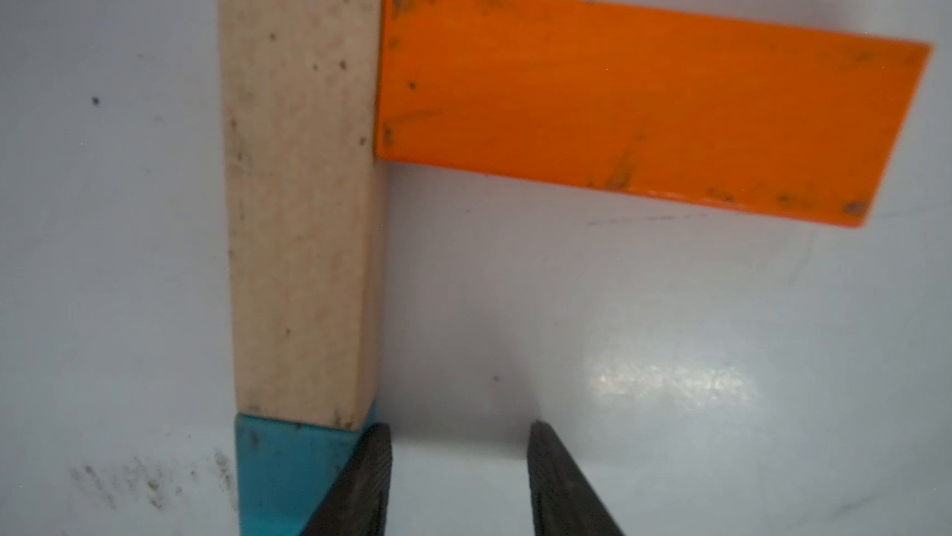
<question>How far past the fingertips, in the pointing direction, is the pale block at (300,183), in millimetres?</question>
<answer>Approx. 6 millimetres.</answer>
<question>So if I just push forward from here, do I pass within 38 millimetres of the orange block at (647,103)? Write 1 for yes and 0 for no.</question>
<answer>0</answer>
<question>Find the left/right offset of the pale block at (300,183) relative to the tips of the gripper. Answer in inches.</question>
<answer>1.2 inches to the left.</answer>
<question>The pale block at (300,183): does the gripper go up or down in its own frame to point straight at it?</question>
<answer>Up.</answer>
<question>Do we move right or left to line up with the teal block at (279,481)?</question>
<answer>Left.</answer>
